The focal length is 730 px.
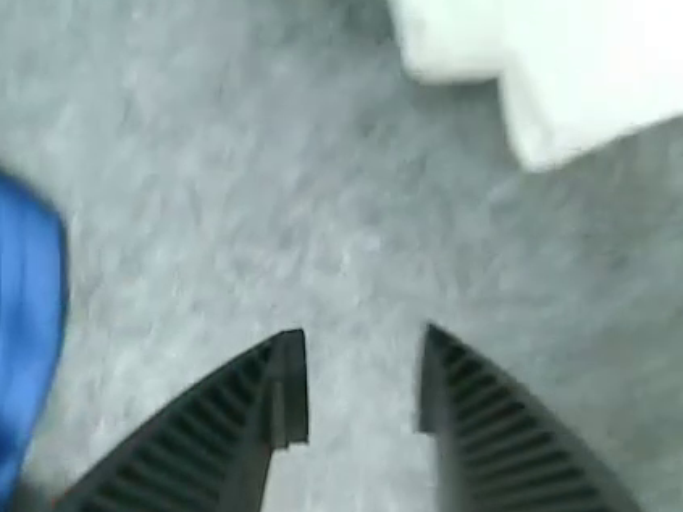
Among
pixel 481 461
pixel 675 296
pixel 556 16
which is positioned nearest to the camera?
pixel 481 461

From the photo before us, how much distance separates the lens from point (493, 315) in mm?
208

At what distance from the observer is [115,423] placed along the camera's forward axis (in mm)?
223

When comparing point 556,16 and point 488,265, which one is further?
point 488,265

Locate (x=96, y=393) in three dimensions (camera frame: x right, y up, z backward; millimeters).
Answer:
(-73, -41, -221)

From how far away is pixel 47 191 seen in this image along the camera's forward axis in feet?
0.671

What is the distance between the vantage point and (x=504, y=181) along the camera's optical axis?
198mm

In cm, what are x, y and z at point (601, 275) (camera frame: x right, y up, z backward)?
(7.3, -0.5, -20.4)

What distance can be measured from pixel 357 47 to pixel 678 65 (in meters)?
0.083

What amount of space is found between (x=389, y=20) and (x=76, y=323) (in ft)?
0.408

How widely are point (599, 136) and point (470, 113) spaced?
0.114 feet

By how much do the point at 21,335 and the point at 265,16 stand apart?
0.110 meters

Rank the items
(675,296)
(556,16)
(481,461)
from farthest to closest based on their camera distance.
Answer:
1. (675,296)
2. (556,16)
3. (481,461)

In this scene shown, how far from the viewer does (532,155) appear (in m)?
0.195

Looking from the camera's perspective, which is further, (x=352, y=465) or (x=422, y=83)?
(x=352, y=465)

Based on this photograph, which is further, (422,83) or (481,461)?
(422,83)

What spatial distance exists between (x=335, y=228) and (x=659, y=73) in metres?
0.094

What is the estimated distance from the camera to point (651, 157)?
0.637 ft

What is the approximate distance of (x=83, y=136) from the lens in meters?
0.199

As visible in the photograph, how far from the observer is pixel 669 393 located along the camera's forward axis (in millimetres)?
212

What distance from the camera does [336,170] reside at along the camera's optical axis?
19.9cm

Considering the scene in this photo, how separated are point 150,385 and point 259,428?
120 millimetres

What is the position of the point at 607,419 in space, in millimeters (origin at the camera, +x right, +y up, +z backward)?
(78, -47, -215)
